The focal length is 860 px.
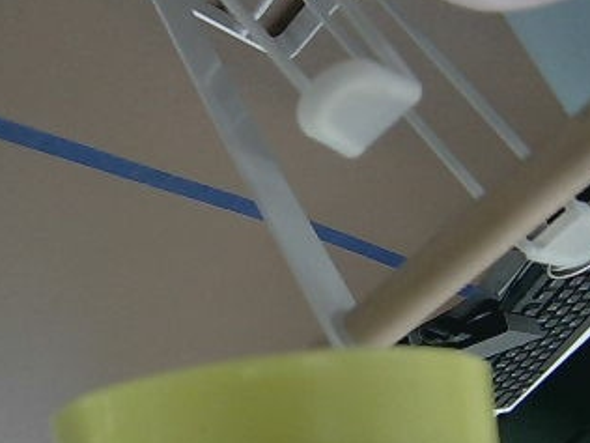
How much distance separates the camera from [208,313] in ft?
1.607

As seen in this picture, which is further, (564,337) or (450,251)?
(564,337)

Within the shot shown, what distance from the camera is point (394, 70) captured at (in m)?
0.169

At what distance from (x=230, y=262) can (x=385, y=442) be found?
1.208 ft

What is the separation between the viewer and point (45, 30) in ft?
1.032

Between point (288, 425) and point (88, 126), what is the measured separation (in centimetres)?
28.2

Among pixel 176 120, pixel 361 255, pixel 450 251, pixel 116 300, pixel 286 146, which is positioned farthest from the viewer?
pixel 361 255

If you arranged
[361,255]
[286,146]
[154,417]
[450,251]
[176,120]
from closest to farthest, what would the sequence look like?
[154,417] < [450,251] < [176,120] < [286,146] < [361,255]

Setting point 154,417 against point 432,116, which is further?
point 432,116

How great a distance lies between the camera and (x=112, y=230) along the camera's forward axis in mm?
407

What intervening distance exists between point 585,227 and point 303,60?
0.547 ft

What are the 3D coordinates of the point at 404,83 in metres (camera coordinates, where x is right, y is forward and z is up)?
(0.021, 0.169, 0.026)

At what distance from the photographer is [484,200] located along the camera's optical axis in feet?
0.646

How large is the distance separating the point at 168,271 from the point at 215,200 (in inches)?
2.07

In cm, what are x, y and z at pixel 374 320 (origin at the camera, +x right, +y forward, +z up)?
(1.9, 20.7, -2.4)

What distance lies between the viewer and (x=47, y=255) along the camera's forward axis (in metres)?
0.403

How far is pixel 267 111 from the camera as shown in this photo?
1.274 feet

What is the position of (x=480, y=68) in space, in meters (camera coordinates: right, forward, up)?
(0.088, 0.424, 0.073)

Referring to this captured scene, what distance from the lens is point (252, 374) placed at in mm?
96

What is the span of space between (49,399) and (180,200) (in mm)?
167

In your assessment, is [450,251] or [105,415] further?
[450,251]

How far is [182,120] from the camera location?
0.374m

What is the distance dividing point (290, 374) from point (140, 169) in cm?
30.0
